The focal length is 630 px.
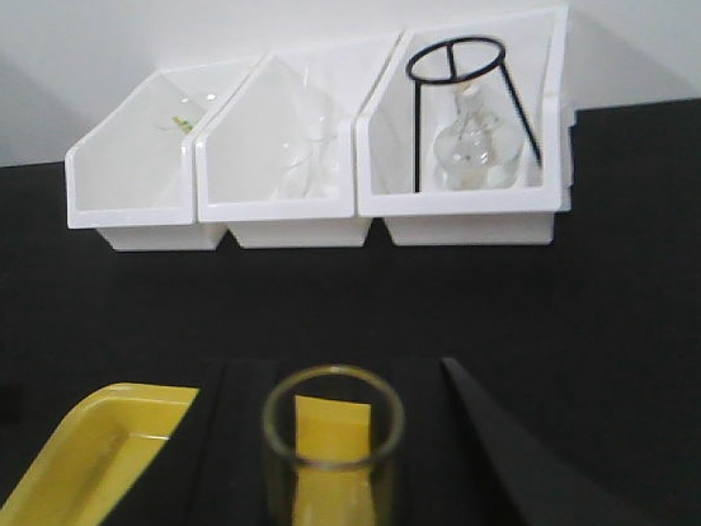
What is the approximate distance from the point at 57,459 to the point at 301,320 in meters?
0.201

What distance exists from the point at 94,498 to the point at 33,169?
64.5 centimetres

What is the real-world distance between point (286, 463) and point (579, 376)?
35.3 cm

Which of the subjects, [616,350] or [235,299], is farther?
[235,299]

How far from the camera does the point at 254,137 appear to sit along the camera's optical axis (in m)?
0.635

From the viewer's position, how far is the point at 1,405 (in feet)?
1.762

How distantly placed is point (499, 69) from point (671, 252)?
18.8 centimetres

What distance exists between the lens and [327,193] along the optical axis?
640 millimetres

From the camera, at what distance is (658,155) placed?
548 mm

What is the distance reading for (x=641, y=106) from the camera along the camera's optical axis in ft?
2.012

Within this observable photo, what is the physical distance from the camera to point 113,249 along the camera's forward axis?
682 mm

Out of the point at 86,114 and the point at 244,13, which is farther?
the point at 86,114

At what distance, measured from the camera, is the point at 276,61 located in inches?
26.67

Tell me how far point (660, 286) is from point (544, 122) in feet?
0.454

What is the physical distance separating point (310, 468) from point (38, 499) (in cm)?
41.2

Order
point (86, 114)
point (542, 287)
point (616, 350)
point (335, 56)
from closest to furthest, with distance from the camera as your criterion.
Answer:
point (616, 350) < point (542, 287) < point (335, 56) < point (86, 114)

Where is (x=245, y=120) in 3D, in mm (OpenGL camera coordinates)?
(-106, 144, -623)

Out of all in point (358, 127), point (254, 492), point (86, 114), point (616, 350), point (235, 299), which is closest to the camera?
point (254, 492)

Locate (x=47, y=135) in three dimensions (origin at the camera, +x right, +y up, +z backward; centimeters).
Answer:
(-43.6, 18.4, -88.6)

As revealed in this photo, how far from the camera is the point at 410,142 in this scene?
54.9 cm

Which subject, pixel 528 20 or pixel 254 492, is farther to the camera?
pixel 528 20

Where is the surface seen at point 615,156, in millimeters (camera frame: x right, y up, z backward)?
(235, 95, -563)

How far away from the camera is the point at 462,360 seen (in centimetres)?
43.7
